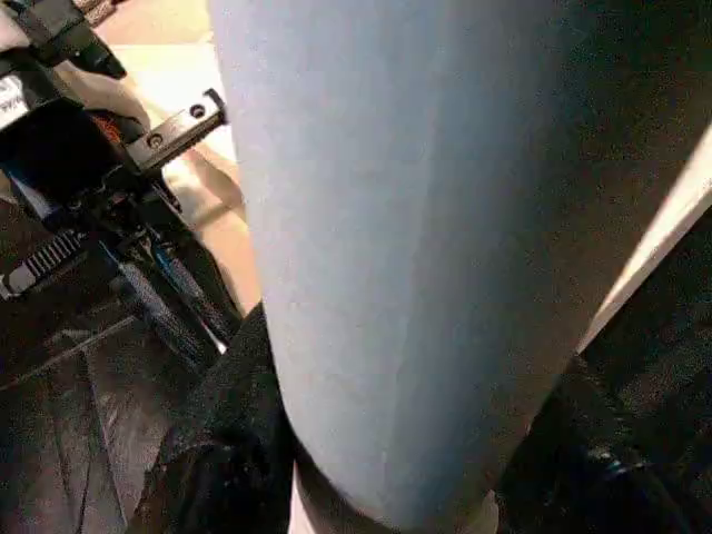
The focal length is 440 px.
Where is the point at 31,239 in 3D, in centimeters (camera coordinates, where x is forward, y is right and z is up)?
(34.5, -25.9, 2.5)

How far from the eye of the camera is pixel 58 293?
30.2 centimetres

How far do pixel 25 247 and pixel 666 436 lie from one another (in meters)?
0.433

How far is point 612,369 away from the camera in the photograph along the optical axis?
0.210 meters

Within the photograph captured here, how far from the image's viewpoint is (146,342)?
263 millimetres

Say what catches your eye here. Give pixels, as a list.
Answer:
- leg (378, 224)

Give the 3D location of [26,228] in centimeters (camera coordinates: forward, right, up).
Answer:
(35.1, -26.8, 3.5)

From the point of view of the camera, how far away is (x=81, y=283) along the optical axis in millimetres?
306

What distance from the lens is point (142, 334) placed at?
26.7 cm

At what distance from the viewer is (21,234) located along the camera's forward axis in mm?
348

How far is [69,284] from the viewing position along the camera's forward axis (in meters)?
0.307

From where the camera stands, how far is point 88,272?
0.312 m
